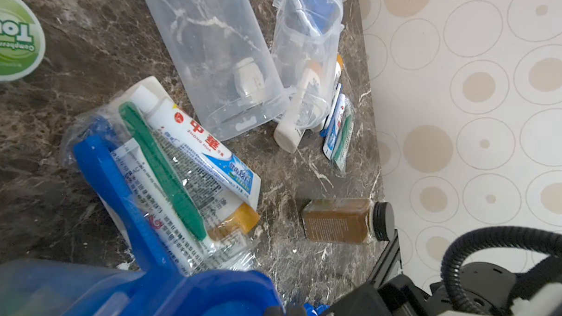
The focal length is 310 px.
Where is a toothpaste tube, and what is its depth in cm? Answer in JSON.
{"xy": [166, 119], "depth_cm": 18.3}
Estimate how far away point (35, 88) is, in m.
0.175
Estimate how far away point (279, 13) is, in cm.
36.6
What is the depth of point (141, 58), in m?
0.233
